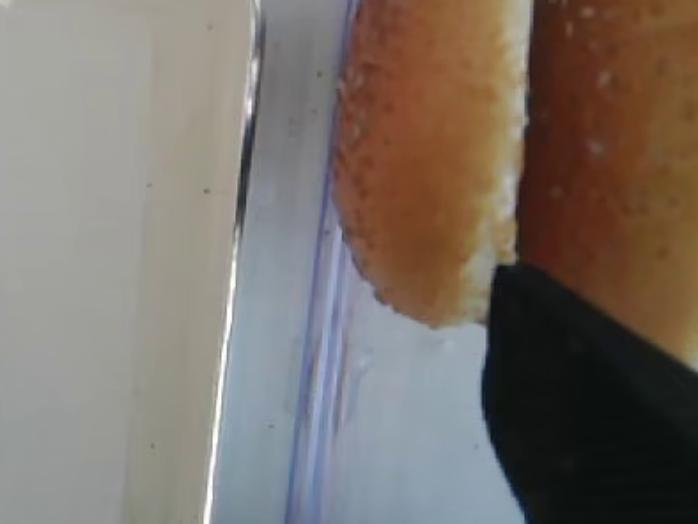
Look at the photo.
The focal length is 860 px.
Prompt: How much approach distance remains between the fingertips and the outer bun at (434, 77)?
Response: 0.021m

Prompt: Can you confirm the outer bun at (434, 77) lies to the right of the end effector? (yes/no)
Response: yes

